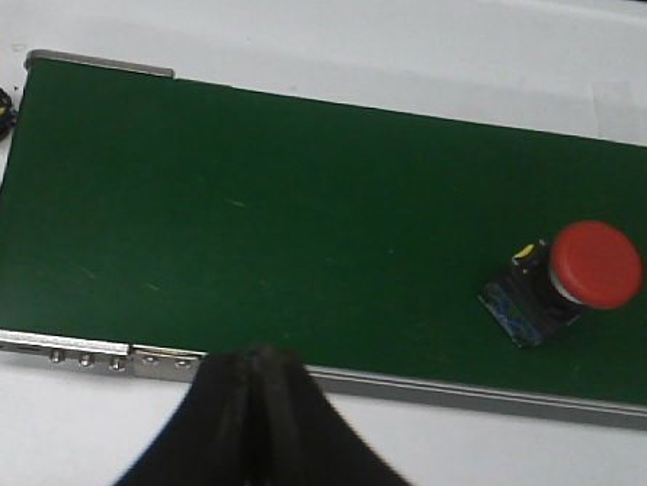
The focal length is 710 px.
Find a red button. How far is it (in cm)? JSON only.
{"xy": [595, 259], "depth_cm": 30.3}
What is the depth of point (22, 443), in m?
0.382
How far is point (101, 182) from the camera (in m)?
0.365
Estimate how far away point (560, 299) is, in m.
0.320
